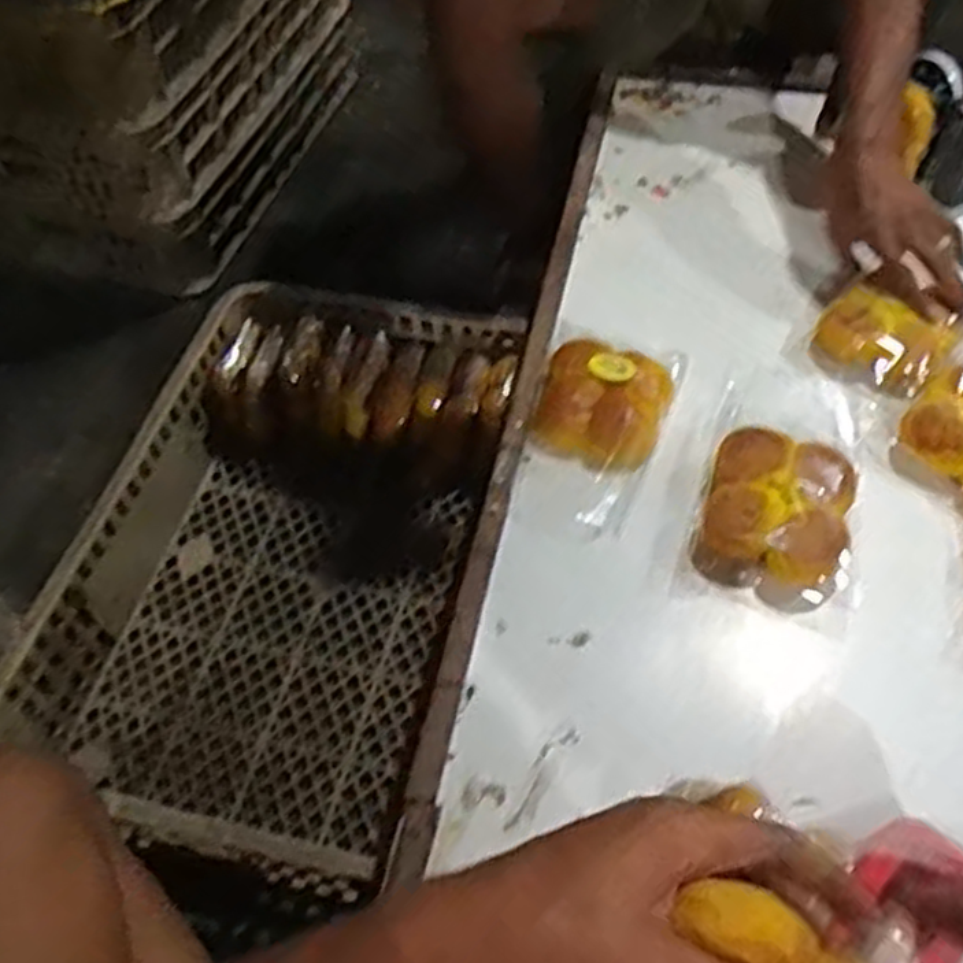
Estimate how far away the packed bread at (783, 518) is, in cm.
74.5
